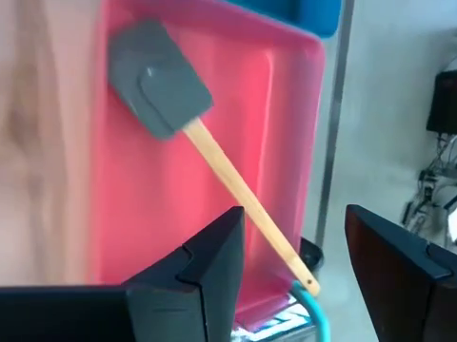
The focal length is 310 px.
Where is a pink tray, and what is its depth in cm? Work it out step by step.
Position in the image: (160, 194)
Endpoints: (94, 139), (312, 147)
Span in pixels = sqrt((312 - 94)^2 + (147 - 139)^2) = 218 px
Physical span ≈ 19.1 cm
Distance = focal length * physical span / span in pixels = 310 * 19.1 / 218 = 27.2 cm
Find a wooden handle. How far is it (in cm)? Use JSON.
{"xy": [195, 129], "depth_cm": 25.6}
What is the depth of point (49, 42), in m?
0.209
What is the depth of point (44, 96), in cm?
21.3
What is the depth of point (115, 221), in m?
0.261
